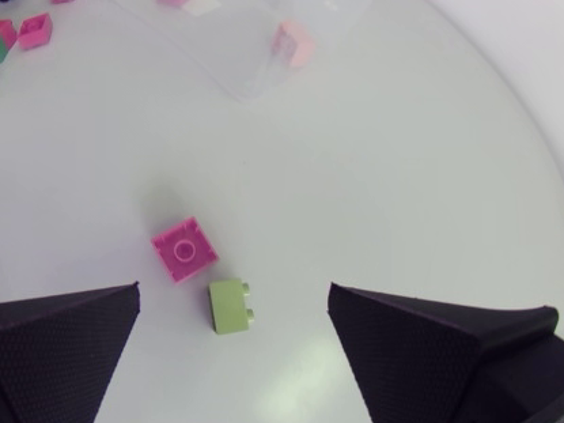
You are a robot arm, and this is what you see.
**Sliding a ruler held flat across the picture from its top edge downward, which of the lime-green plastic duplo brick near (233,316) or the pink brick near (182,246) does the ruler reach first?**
the pink brick

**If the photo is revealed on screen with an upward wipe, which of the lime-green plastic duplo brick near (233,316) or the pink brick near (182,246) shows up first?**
the lime-green plastic duplo brick

